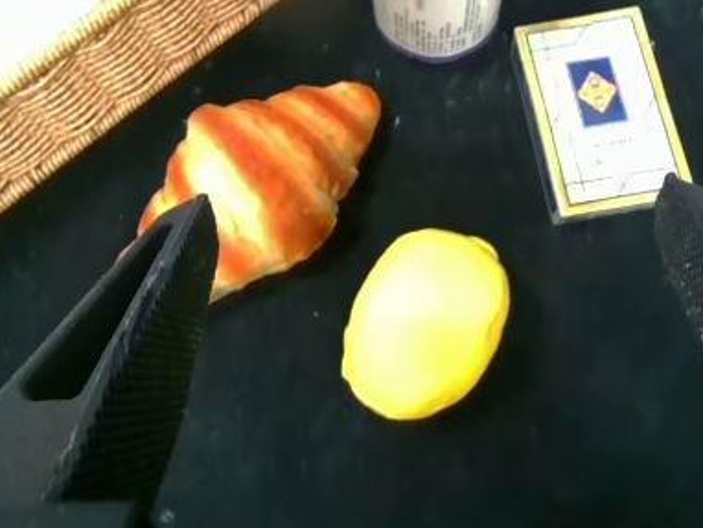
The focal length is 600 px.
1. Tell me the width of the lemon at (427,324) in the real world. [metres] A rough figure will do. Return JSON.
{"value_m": 0.06}
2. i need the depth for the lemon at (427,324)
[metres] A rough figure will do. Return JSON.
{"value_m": 0.22}
